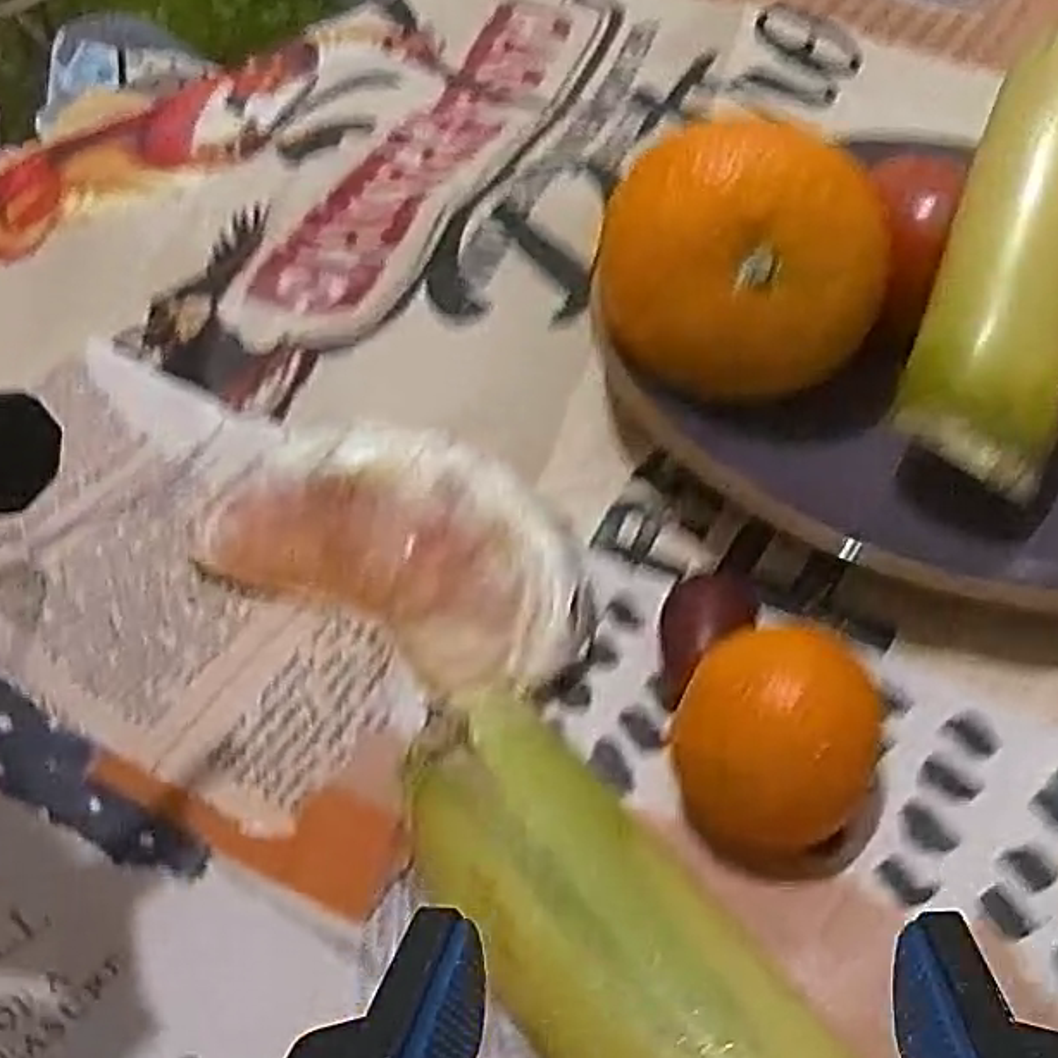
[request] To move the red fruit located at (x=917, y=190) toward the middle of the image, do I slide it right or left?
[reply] Left.
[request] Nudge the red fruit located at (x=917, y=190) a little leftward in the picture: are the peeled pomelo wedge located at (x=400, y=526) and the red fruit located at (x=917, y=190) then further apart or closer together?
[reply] Closer together.
